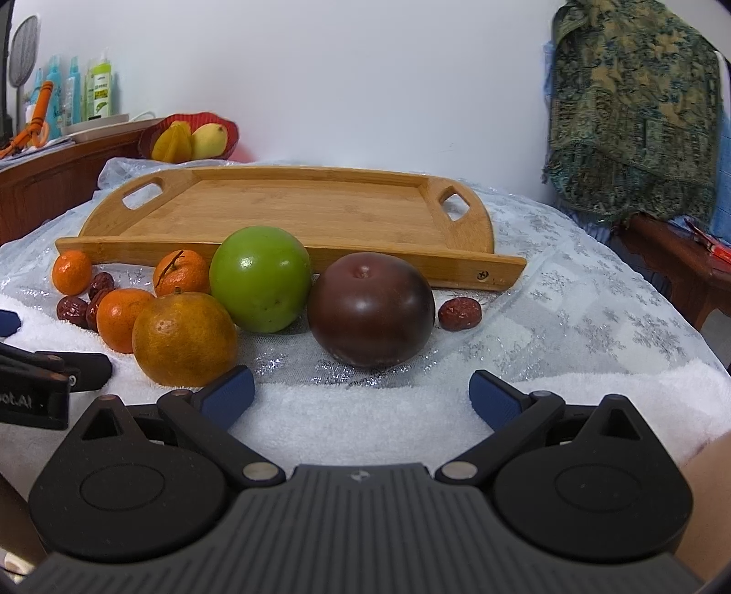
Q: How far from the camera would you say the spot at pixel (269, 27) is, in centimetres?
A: Approximately 58.3 centimetres.
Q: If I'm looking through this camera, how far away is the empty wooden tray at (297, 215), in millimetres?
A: Approximately 309 millimetres.
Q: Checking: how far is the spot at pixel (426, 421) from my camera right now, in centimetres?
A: Approximately 13.1 centimetres.
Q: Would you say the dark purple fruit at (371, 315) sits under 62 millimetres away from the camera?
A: Nope.
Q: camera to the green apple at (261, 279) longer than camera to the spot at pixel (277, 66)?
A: Nope.
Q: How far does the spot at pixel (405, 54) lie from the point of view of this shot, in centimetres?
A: Approximately 60.9 centimetres.
